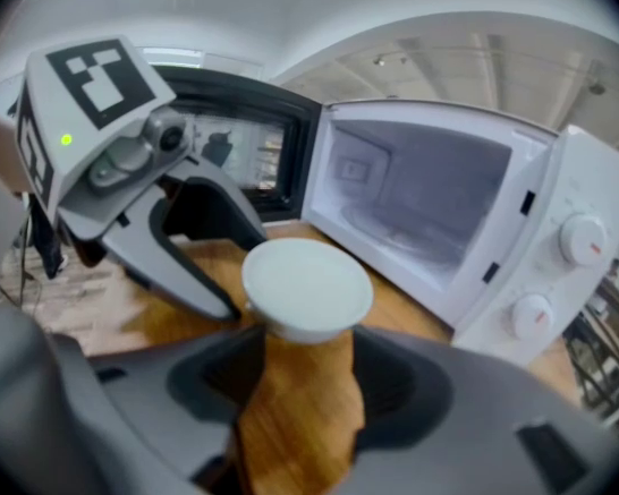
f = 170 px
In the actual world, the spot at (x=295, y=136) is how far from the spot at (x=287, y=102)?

It comes to 6.1 cm.

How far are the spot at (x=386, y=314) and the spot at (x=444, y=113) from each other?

Somewhere around 25.2 cm.

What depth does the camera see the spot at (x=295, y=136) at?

About 27.1 cm.

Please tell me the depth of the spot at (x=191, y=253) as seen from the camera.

Estimated at 21.9 cm.

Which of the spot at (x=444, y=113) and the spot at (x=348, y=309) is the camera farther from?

My answer is the spot at (x=444, y=113).

